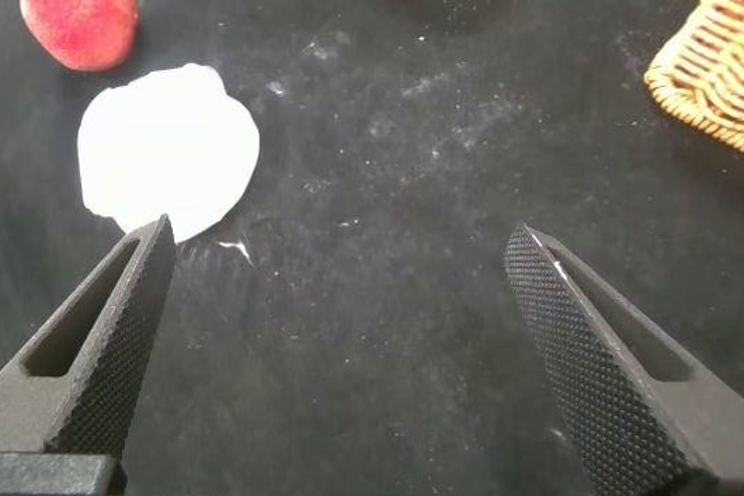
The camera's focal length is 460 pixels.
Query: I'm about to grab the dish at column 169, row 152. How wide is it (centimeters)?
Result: about 11 centimeters
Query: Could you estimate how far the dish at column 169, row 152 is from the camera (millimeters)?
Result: about 248 millimeters
